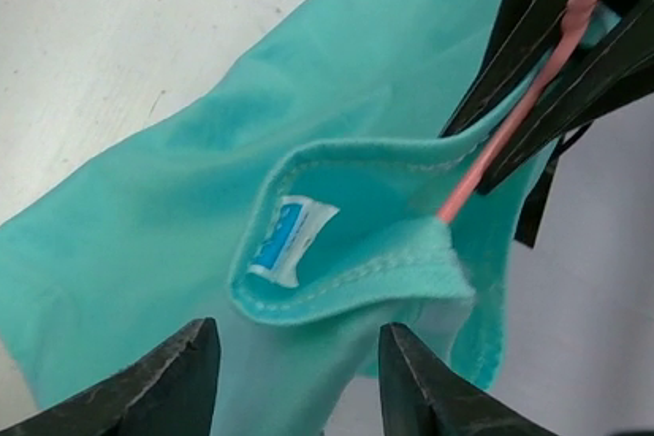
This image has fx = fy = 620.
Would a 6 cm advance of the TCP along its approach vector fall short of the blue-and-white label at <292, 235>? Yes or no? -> no
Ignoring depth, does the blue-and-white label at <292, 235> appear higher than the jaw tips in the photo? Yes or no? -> yes
